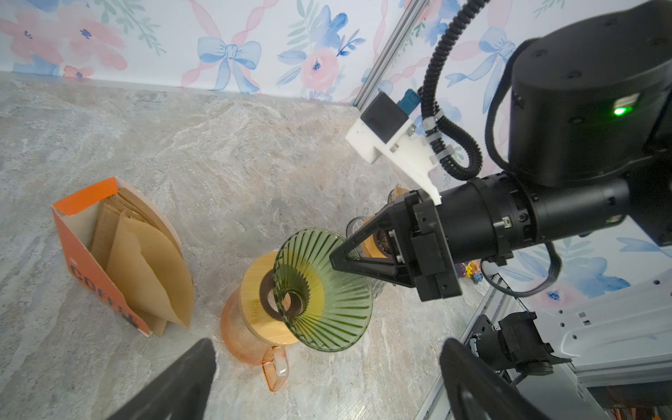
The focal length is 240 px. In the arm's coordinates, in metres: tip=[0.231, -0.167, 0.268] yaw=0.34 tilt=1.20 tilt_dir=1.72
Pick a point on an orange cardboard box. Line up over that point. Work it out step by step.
Orange cardboard box: at (87, 254)
Going straight down, the gripper lands at: (228, 400)
Error right in the picture ≈ -0.157 m
Error up in the picture ≈ 0.088 m
Picture right, in the arm's axes = (cos(yaw), sin(yaw)) = (cos(0.34), sin(0.34)) = (0.943, 0.333)
Picture up, in the arm's axes = (-sin(yaw), cos(yaw)) = (-0.333, 0.943)
Move = error right × picture right + error up × picture up = -0.157 × (0.943, 0.333) + 0.088 × (-0.333, 0.943) = (-0.177, 0.031) m
New position = tip + move = (0.231, -0.167) + (-0.177, 0.031) = (0.054, -0.136) m
Length of the move = √((-0.177)² + 0.031²) = 0.180 m
Already lined up (within 0.02 m)? 0.180 ≥ 0.02, so no
